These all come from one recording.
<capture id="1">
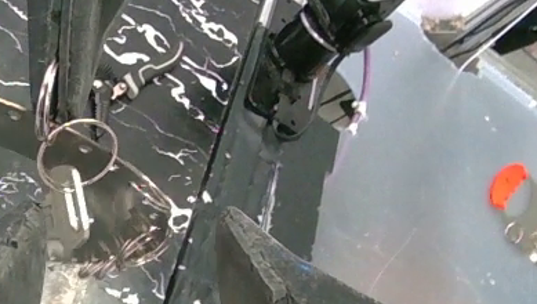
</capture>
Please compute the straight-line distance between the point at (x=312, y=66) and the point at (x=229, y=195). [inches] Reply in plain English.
The estimated distance from the point at (x=229, y=195) to the point at (x=312, y=66) is 7.6 inches.
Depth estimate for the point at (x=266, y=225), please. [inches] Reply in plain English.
The z-distance from the camera to the point at (x=266, y=225) is 21.4 inches.
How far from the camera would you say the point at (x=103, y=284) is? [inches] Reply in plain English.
The z-distance from the camera to the point at (x=103, y=284) is 16.4 inches.
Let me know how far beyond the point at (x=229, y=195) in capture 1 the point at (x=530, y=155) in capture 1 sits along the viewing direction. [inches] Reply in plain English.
Measured from the camera, the point at (x=530, y=155) in capture 1 sits behind the point at (x=229, y=195) in capture 1 by 15.3 inches.
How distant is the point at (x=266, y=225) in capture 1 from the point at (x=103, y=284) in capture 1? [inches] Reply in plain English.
Between the point at (x=103, y=284) in capture 1 and the point at (x=266, y=225) in capture 1, the distance is 6.8 inches.
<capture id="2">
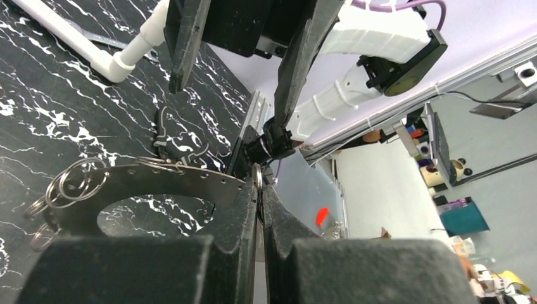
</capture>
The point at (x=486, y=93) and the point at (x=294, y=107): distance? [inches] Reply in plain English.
A string stretched from the point at (x=486, y=93) to the point at (x=294, y=107) would measure 34.5 inches.
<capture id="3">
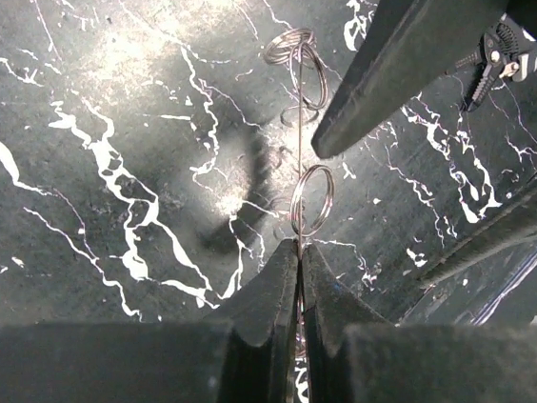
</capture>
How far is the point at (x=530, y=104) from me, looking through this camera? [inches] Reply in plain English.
The camera sees the point at (x=530, y=104) at a depth of 13.7 inches.
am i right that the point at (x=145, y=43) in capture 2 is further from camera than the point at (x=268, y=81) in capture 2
No
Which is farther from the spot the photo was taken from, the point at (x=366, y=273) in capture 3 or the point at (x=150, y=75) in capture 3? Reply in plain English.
Out of the point at (x=366, y=273) in capture 3 and the point at (x=150, y=75) in capture 3, the one further from the camera is the point at (x=366, y=273) in capture 3.
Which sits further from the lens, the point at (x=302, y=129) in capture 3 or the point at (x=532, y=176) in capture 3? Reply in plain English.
Seen from the camera, of the point at (x=532, y=176) in capture 3 and the point at (x=302, y=129) in capture 3 the further one is the point at (x=532, y=176) in capture 3.
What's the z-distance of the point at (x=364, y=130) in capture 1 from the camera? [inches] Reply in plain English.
The picture puts the point at (x=364, y=130) in capture 1 at a depth of 28.0 inches.
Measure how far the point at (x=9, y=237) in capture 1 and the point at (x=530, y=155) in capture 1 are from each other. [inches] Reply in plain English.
distance from the point at (x=9, y=237) in capture 1 to the point at (x=530, y=155) in capture 1 is roughly 36.0 inches
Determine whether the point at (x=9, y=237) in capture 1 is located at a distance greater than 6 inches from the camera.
No
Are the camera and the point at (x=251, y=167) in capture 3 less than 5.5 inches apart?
No
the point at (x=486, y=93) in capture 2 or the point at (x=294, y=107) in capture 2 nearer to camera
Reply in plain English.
Comparing how far the point at (x=486, y=93) in capture 2 and the point at (x=294, y=107) in capture 2 are from the camera, the nearer is the point at (x=294, y=107) in capture 2.
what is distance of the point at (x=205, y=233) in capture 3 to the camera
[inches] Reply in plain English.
The z-distance from the camera to the point at (x=205, y=233) in capture 3 is 11.0 inches.
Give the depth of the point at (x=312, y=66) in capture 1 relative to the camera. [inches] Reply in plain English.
The distance between the lens and the point at (x=312, y=66) in capture 1 is 26.0 inches.
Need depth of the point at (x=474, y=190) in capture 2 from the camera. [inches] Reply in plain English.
The z-distance from the camera to the point at (x=474, y=190) in capture 2 is 110.8 inches.
